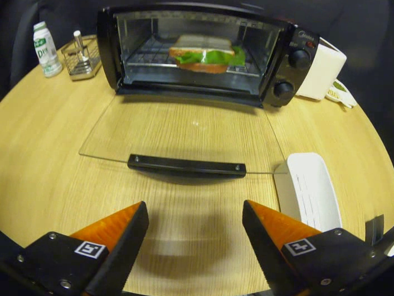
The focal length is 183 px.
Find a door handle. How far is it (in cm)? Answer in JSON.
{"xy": [187, 166], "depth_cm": 19.4}
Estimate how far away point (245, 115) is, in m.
0.329
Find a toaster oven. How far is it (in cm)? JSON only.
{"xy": [204, 55], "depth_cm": 25.8}
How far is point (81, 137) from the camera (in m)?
0.254
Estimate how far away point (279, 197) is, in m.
0.214
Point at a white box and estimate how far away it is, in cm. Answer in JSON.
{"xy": [323, 69], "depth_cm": 30.3}
